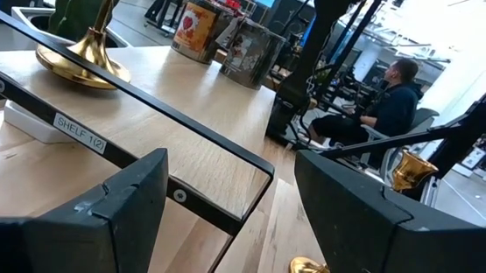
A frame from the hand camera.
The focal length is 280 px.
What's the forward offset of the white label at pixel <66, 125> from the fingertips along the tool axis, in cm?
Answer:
5.9 cm or so.
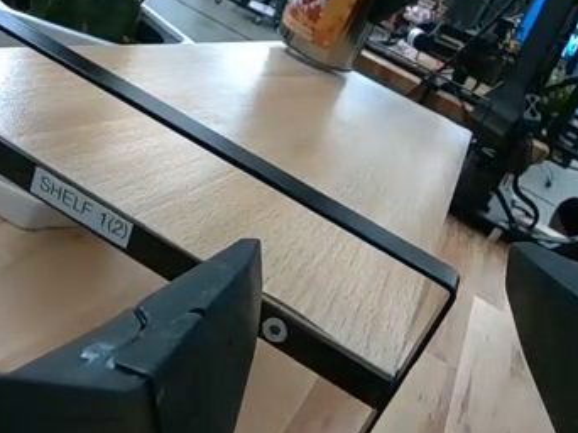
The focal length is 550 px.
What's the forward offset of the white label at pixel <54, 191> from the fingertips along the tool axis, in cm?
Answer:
6.0 cm or so.
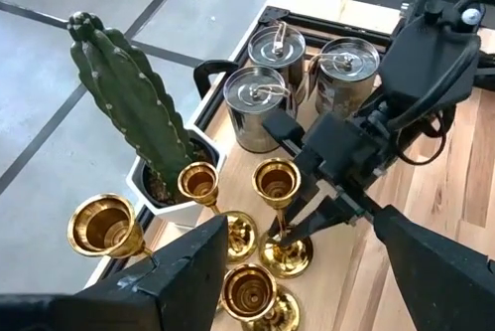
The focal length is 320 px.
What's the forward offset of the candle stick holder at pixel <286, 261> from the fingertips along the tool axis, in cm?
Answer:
23.0 cm or so.
